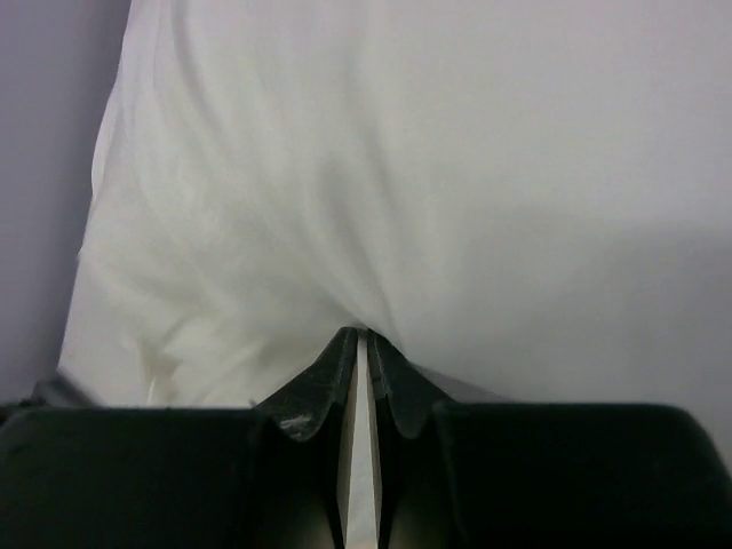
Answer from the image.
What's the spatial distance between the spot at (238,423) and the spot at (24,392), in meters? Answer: 0.812 m
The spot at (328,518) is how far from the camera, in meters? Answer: It's 0.070 m away.
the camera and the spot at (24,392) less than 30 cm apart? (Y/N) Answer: N
